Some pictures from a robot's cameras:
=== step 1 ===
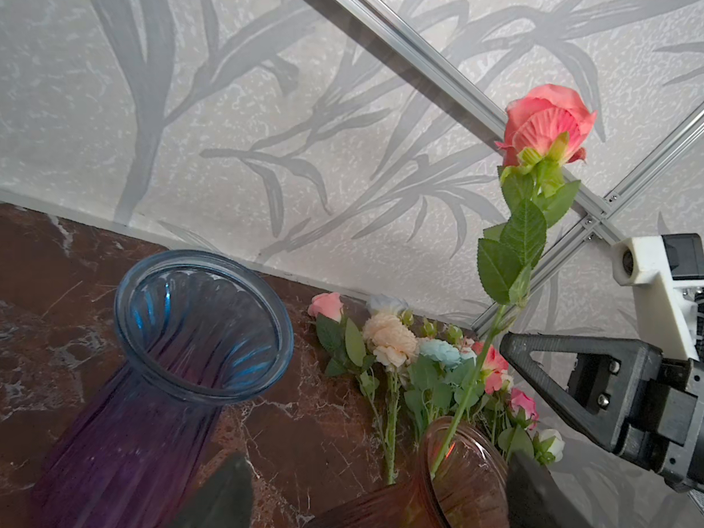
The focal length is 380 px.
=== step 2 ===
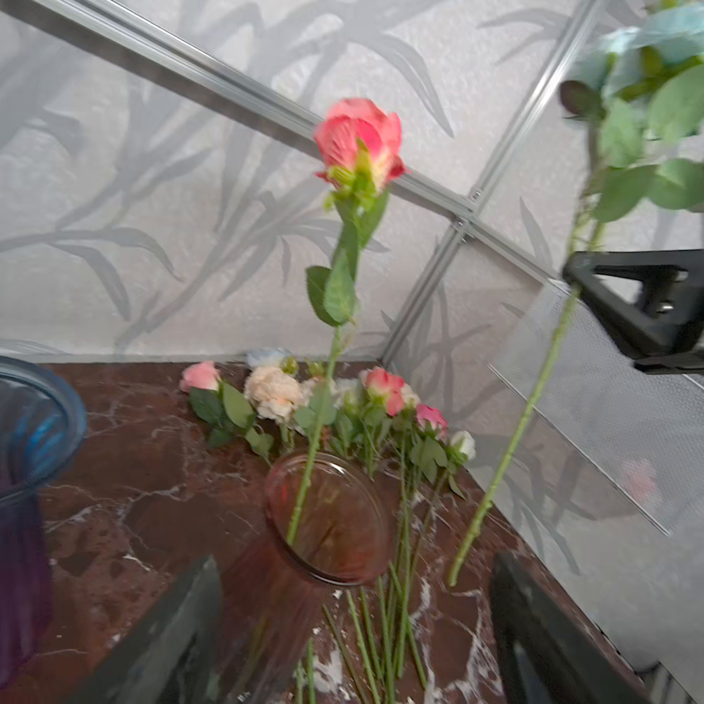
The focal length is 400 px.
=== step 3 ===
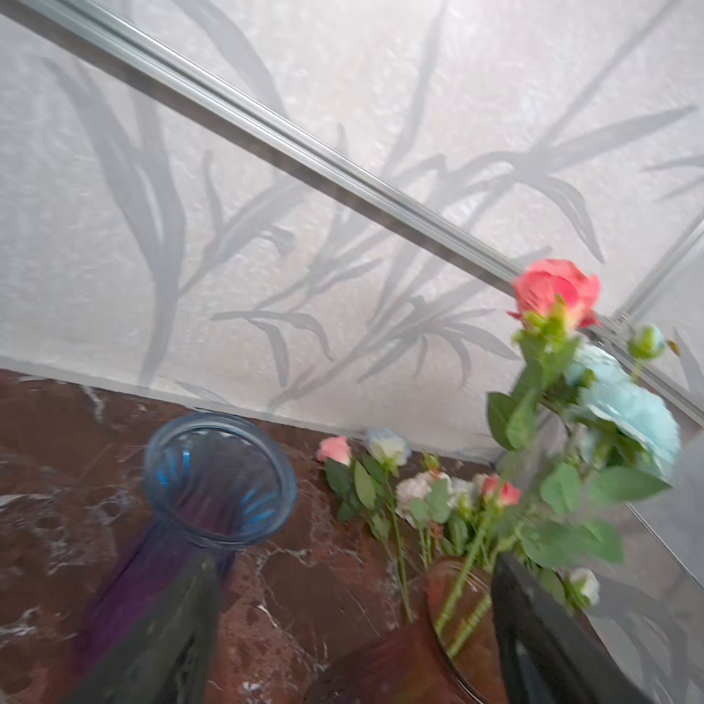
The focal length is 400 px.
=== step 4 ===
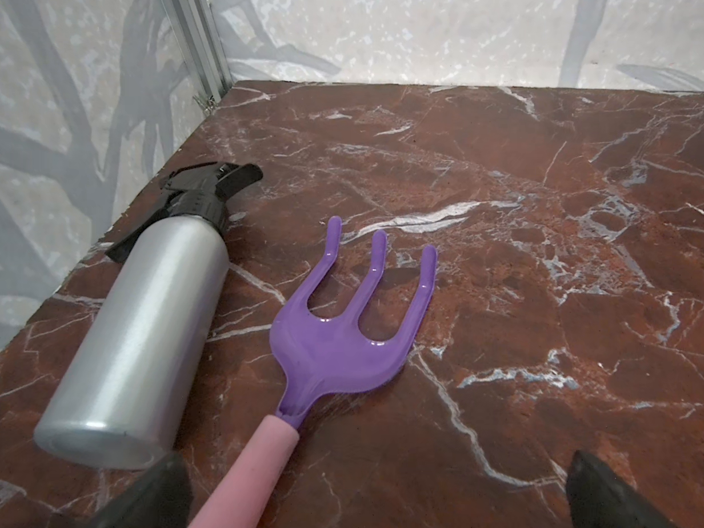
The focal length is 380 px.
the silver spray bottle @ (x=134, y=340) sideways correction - 0.10 m to the left
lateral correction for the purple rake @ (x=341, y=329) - Left
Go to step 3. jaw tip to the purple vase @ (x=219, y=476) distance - 0.24 m
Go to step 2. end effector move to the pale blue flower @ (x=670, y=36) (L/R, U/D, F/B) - 0.21 m to the right; 0.14 m up; 0.25 m forward
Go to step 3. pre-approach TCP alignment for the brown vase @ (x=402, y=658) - 0.04 m to the right; 0.24 m down
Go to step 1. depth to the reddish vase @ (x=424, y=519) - 0.25 m
